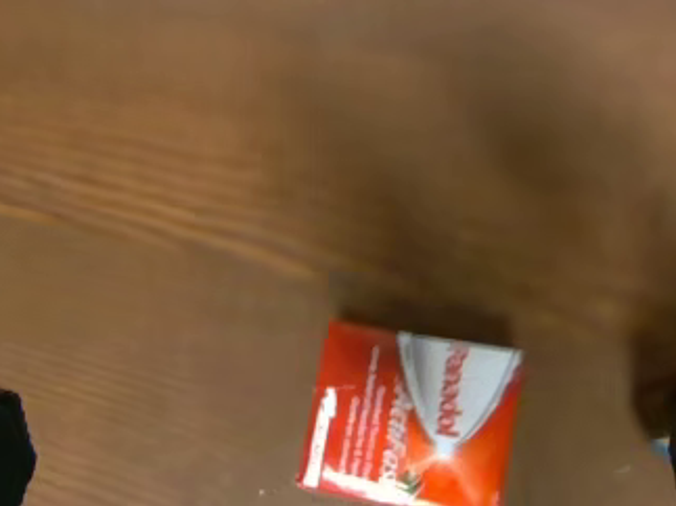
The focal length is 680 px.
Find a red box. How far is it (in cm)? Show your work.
Position in the image: (409, 438)
Opposite edges: (314, 404), (509, 442)
Size in pixels = sqrt((509 - 314)^2 + (442 - 404)^2) = 199 px
Physical size ≈ 8.1 cm
Depth = focal length * physical size / size in pixels = 680 * 8.1 / 199 = 27.7 cm
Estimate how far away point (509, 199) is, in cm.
35.2
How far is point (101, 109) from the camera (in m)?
0.410
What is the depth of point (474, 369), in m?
0.287
